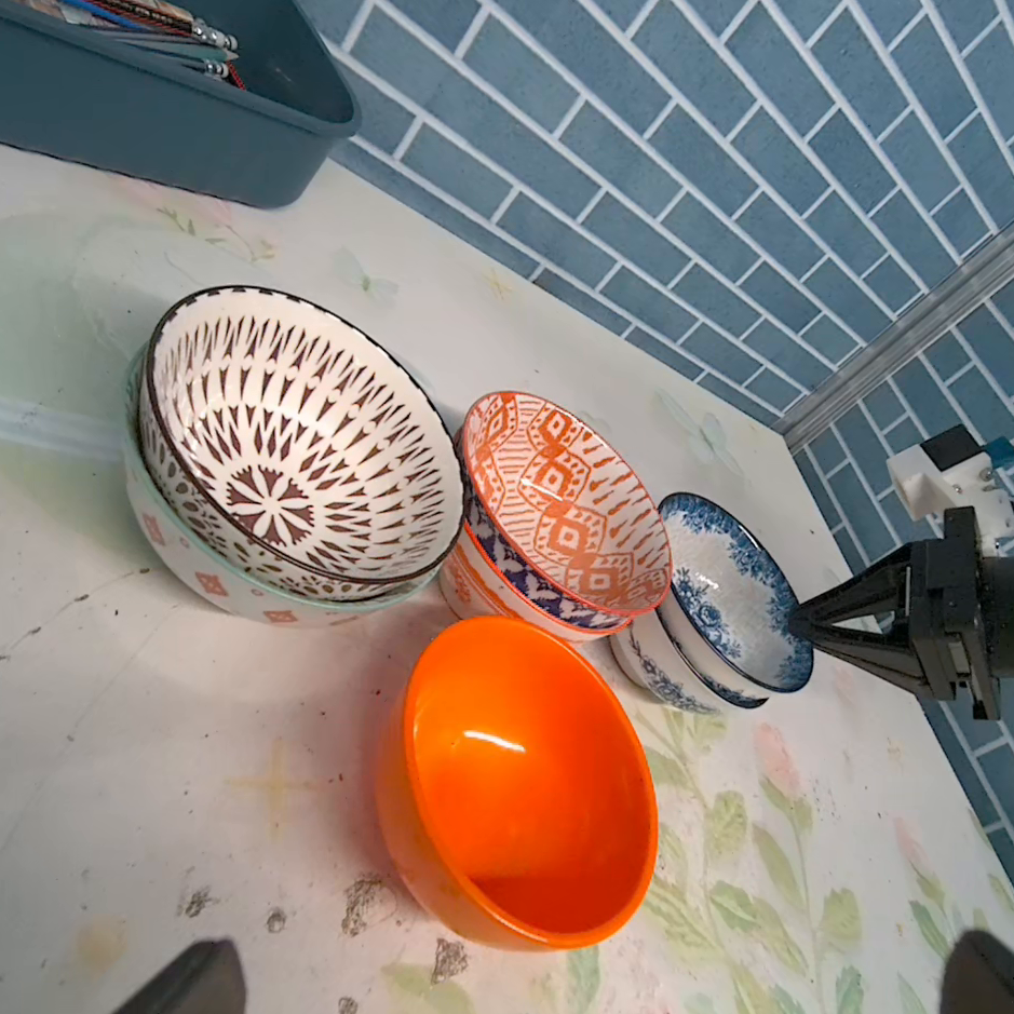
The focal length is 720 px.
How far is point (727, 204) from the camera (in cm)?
66.7
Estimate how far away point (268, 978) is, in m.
0.215
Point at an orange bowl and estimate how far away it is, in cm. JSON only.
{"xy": [528, 774], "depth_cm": 29.7}
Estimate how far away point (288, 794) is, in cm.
24.7
